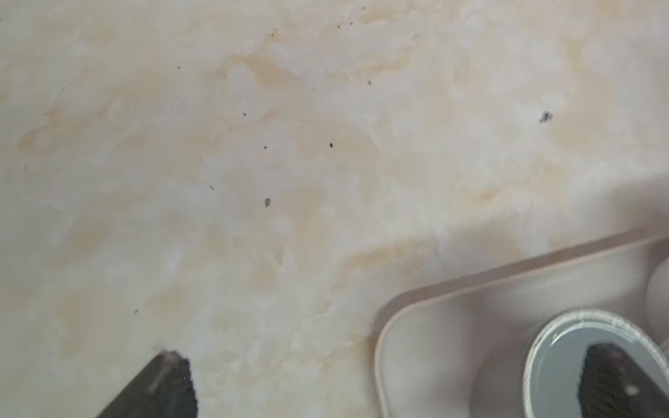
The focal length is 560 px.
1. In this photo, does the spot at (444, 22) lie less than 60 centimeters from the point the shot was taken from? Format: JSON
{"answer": true}
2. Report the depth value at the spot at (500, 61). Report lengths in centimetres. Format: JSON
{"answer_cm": 46.3}
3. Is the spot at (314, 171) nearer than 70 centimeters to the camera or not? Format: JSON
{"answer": true}
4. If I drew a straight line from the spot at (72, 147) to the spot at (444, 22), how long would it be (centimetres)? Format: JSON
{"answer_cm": 32.0}
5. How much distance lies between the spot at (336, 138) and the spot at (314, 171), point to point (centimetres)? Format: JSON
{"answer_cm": 3.1}
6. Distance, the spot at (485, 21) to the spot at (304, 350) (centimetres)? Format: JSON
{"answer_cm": 29.6}
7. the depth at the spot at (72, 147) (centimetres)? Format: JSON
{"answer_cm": 45.2}
